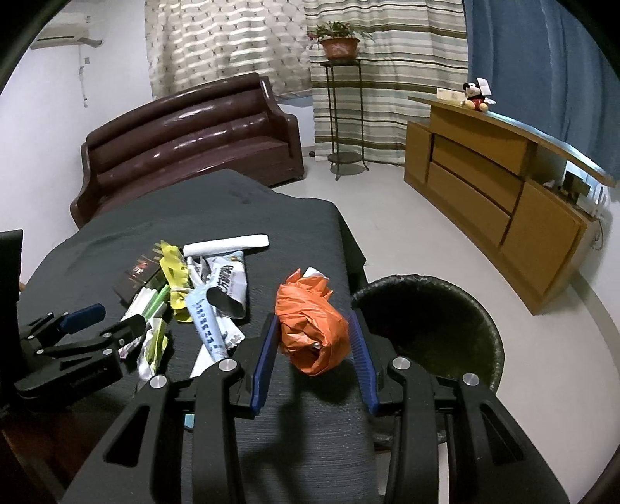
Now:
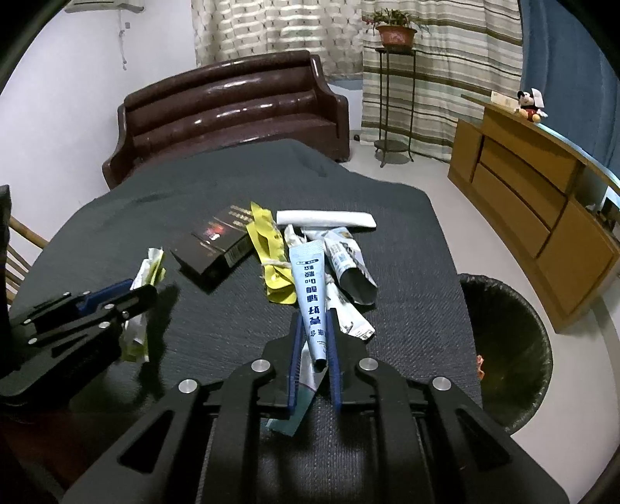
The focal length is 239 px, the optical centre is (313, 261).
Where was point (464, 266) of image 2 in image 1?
[426, 266]
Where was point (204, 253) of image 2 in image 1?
[131, 285]
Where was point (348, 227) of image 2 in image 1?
[243, 250]
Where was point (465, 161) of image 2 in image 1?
[418, 162]
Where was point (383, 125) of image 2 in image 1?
[335, 137]
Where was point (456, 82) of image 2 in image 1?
[403, 85]
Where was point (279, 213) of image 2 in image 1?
[186, 247]
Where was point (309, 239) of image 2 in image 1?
[207, 265]
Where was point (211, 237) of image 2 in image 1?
[137, 272]
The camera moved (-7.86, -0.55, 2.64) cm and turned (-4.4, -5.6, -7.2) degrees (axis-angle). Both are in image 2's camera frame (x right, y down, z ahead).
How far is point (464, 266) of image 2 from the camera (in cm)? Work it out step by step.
Match in image 1: (426, 266)
Lens distortion: too large to triangulate
Depth ≈ 92.6 cm
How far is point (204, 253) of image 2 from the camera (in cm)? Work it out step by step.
Match in image 1: (131, 285)
Lens distortion: too large to triangulate
Depth ≈ 18.9 cm
